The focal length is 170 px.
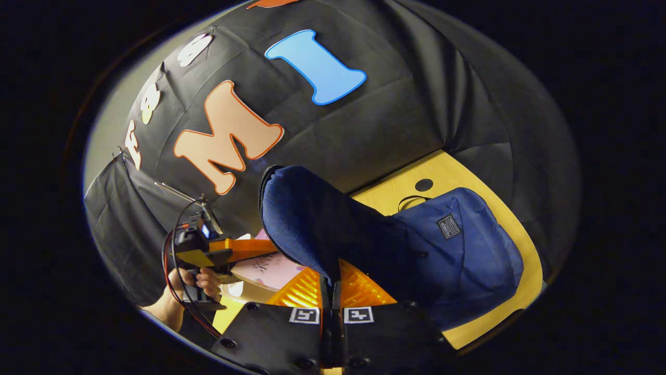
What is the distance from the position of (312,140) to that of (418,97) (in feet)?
1.120

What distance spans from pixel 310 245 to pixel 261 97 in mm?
450

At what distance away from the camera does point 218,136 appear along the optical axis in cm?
40.4

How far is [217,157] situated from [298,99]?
0.337m

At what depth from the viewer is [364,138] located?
0.439 metres

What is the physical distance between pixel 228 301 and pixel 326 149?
0.899 meters

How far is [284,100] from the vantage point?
36.6 centimetres

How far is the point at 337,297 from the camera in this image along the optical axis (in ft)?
0.276

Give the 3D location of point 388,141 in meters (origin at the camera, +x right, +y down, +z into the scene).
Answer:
(0.166, -0.168, 0.447)

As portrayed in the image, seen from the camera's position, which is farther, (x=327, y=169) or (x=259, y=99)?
(x=327, y=169)

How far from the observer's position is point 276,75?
32.1 centimetres

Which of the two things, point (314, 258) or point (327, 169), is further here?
point (327, 169)

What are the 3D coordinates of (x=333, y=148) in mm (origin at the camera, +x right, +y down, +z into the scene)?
(3, -142, 459)

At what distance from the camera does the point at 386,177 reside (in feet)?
1.802

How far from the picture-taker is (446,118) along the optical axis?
380 mm

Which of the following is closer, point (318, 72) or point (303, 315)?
point (303, 315)

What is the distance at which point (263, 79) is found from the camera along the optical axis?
32.4 cm

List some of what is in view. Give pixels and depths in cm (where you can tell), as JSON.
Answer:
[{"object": "pink book", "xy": [265, 268]}, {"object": "schoolbag", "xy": [458, 250], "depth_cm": 20.9}, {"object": "yellow table", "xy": [499, 208]}]
